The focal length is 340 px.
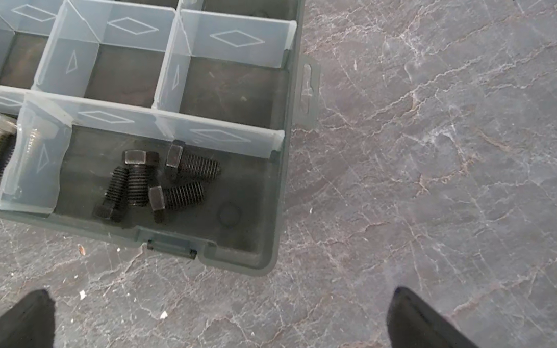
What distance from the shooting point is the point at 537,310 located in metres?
0.240

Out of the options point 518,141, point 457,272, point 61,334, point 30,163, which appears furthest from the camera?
point 518,141

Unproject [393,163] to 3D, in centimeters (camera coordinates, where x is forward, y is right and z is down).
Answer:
(24.7, 7.5, -0.9)

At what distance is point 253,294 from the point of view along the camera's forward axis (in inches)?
8.74

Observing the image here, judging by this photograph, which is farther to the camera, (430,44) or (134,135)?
(430,44)

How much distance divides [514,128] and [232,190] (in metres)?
0.196

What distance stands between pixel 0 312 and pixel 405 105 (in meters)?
0.295

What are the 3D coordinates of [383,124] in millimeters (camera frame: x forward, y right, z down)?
(252, 71, -35)

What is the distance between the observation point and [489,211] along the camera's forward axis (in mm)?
248

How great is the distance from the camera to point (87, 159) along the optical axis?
0.727 ft

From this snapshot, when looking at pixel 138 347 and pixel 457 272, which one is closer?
pixel 138 347

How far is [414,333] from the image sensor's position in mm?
96

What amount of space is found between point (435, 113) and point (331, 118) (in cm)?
7.2

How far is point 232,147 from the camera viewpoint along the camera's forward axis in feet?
0.719

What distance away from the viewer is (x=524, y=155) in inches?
10.14

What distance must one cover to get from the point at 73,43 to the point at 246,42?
0.381 ft

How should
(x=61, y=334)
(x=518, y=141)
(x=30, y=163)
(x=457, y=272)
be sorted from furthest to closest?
1. (x=518, y=141)
2. (x=457, y=272)
3. (x=61, y=334)
4. (x=30, y=163)

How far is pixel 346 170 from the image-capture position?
0.796ft

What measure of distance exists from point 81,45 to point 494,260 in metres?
0.295

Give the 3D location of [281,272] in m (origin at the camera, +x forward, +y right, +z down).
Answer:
(0.226, 0.000, 0.055)

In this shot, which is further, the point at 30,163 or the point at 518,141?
the point at 518,141

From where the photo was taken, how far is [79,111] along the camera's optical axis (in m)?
0.189

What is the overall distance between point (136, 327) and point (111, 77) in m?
0.160
